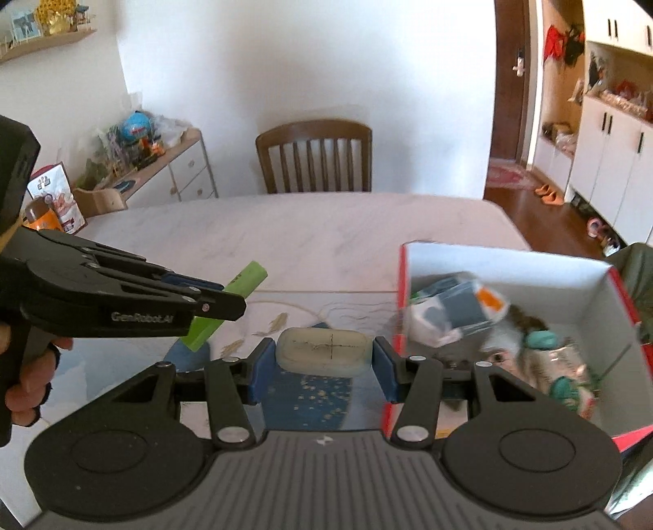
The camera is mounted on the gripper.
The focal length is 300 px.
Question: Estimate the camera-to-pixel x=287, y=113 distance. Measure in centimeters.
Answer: 113.7 cm

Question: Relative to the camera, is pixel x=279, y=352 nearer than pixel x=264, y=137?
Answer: yes

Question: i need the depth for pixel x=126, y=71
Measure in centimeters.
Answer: 96.8 cm

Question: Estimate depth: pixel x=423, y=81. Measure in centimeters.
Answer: 98.6 cm

